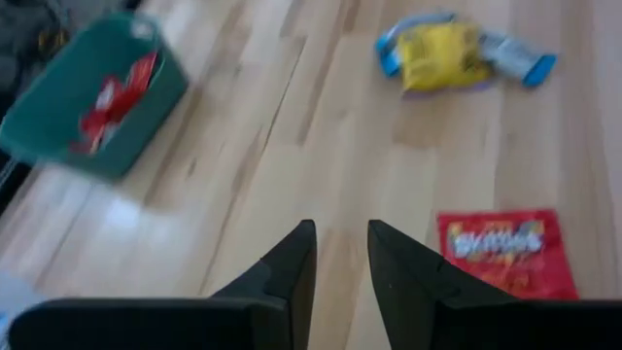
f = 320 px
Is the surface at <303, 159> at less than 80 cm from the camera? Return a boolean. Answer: True
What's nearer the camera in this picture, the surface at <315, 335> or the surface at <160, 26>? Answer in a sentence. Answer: Checking the surface at <315, 335> against the surface at <160, 26>, the one with less depth is the surface at <315, 335>.
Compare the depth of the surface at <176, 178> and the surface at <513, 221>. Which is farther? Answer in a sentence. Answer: Of the surface at <176, 178> and the surface at <513, 221>, the more remote from the camera is the surface at <176, 178>.
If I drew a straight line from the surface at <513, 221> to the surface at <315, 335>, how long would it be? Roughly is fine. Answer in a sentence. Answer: The distance from the surface at <513, 221> to the surface at <315, 335> is 18 cm.
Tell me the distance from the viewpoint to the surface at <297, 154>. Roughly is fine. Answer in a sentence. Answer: The z-distance from the camera to the surface at <297, 154> is 32 cm.
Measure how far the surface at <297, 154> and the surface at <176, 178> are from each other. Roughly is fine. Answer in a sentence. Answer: distance from the surface at <297, 154> to the surface at <176, 178> is roughly 15 cm
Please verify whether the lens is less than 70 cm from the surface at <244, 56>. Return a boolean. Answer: True
